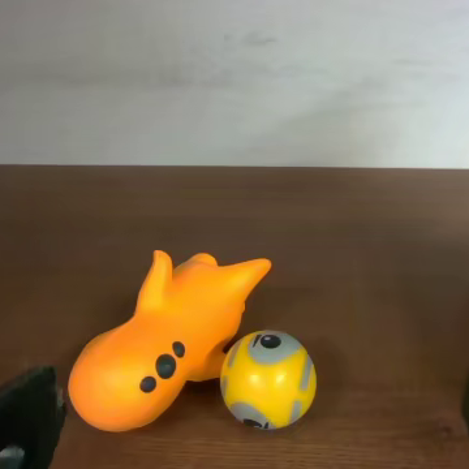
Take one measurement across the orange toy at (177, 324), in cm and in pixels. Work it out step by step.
Physical span ≈ 12.6 cm
Edge pixels: (101, 429), (220, 267)
Apparent span = √((220 − 101)² + (429 − 267)²) = 201 px
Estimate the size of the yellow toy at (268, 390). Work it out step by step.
Physical span ≈ 5.6 cm
Edge pixels: (268, 331), (268, 429)
Apparent span = 429 − 331 = 98 px
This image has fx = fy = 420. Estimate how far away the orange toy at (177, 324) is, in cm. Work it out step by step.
Distance = focal length × physical span ÷ apparent span = 420 × 12.6 ÷ 201 = 26.3 cm
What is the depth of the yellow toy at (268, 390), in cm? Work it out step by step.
Distance = focal length × physical span ÷ apparent span = 420 × 5.6 ÷ 98 = 24.0 cm
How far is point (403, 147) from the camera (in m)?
0.597
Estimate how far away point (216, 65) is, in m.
0.548
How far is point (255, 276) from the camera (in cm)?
31.3
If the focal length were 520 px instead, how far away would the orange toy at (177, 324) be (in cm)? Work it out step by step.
Distance = focal length × physical span ÷ apparent span = 520 × 12.6 ÷ 201 = 32.6 cm
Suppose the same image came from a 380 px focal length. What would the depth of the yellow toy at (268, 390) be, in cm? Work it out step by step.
Distance = focal length × physical span ÷ apparent span = 380 × 5.6 ÷ 98 = 21.7 cm
